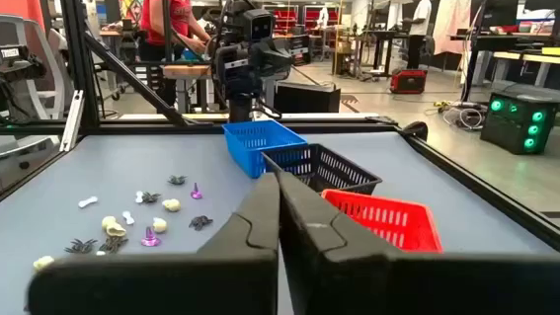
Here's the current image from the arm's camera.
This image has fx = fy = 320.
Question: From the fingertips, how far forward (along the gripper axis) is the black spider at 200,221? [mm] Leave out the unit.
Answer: 255

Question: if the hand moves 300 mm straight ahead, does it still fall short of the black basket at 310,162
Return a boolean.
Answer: true

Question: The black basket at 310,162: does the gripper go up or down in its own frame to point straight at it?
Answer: down

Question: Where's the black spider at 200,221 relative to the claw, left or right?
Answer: left

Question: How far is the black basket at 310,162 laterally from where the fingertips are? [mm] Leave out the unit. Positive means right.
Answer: 104

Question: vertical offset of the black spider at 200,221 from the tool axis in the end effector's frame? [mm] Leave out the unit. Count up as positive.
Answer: -191

